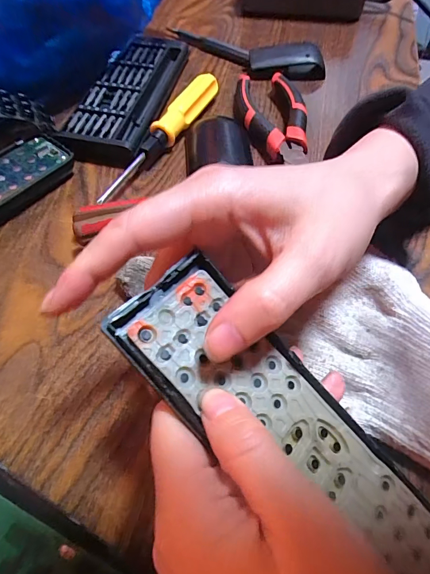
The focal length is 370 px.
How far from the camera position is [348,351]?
0.631 ft

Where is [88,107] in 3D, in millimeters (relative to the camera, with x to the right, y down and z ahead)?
(-99, -140, 287)

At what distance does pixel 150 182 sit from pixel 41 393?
0.520 ft

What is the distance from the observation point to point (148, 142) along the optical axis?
27.1 centimetres

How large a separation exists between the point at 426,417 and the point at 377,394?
0.022 metres

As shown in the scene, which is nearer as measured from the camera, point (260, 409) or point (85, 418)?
point (260, 409)

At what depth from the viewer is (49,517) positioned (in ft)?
0.483

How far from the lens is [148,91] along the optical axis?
0.999ft

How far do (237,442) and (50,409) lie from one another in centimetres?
11.8

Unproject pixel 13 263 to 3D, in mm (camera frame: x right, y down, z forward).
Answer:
(-126, -15, 230)

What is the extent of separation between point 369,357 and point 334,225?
0.283ft

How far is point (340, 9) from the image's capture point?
1.258 ft

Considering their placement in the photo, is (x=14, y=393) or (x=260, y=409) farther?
(x=14, y=393)

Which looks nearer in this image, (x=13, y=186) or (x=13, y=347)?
(x=13, y=347)

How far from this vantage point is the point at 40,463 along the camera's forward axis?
171mm

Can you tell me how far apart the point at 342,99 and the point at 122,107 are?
189mm

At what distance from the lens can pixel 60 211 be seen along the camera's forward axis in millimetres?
253

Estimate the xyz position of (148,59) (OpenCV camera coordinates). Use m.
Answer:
(-0.059, -0.201, 0.326)

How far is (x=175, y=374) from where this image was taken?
128 mm

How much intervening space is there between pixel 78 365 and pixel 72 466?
0.161ft

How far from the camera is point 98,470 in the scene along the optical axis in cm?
17.0

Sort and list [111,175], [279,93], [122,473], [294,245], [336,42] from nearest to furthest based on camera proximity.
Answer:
[294,245]
[122,473]
[111,175]
[279,93]
[336,42]

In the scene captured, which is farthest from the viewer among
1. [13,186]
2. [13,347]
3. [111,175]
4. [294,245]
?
[111,175]
